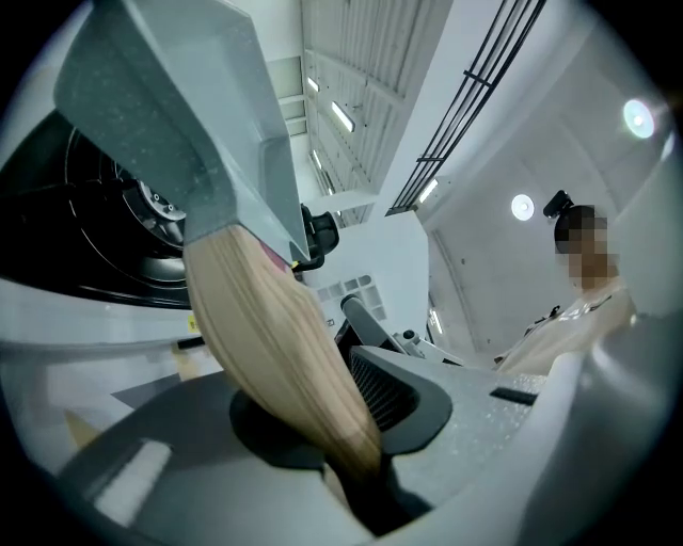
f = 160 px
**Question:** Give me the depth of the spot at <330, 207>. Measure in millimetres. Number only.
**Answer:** 2043

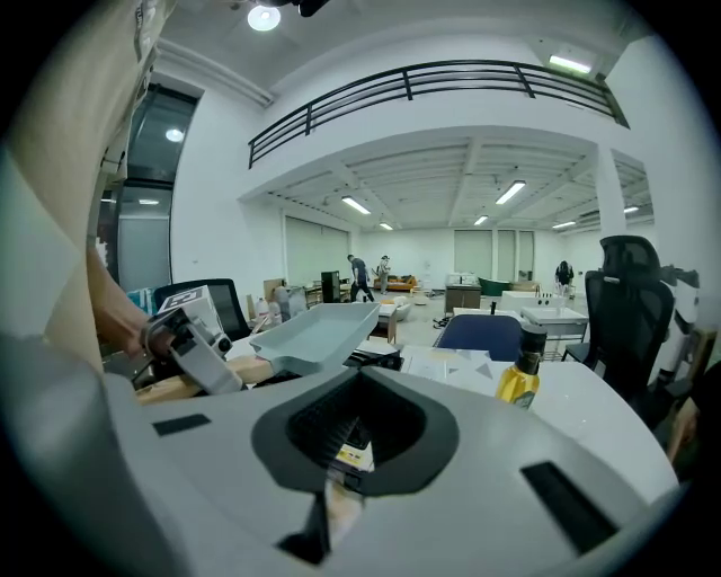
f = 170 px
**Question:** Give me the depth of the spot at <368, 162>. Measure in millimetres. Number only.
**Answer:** 1751

